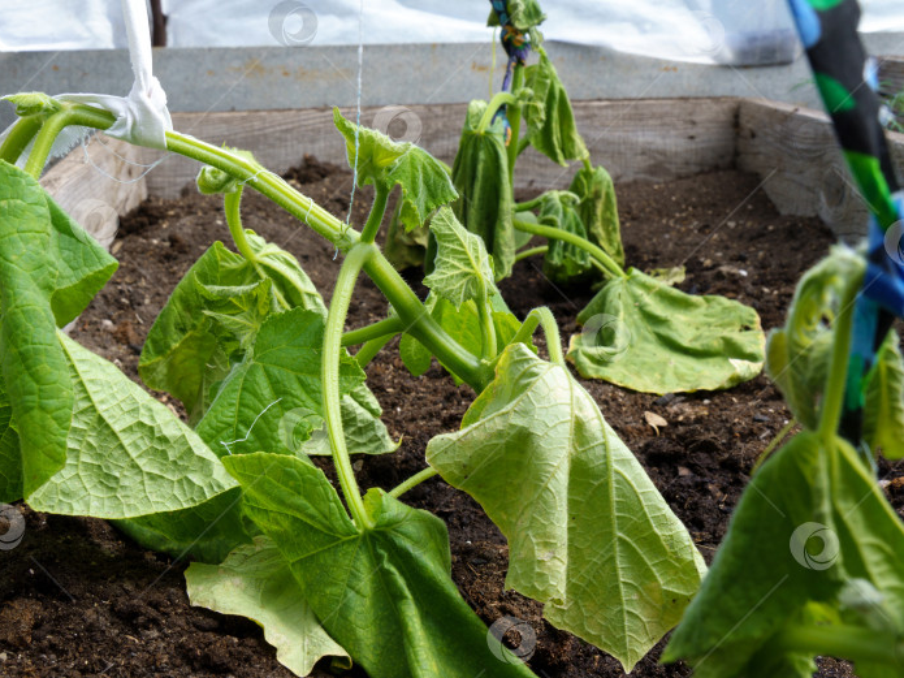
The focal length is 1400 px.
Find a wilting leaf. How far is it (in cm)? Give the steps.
Position in the image: (571, 509)
Edge pixels: (488, 387), (660, 637)
Span in pixels = sqrt((660 - 488)**2 + (637 - 387)**2) = 303 px
True span ~ 17.7 cm
Depth = focal length * true span / span in pixels = 1400 * 17.7 / 303 = 81.8 cm
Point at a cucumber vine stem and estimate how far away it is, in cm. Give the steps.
Position in the image: (315, 223)
Edge pixels: (65, 106), (491, 371)
Span in pixels = sqrt((491 - 65)**2 + (371 - 106)**2) = 502 px
True span ~ 33.1 cm
Depth = focal length * true span / span in pixels = 1400 * 33.1 / 502 = 92.3 cm
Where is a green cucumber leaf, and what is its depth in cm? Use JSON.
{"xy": [21, 302], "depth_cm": 75.0}
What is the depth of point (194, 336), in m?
1.02
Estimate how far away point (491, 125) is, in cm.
136.1
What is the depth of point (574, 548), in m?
0.82
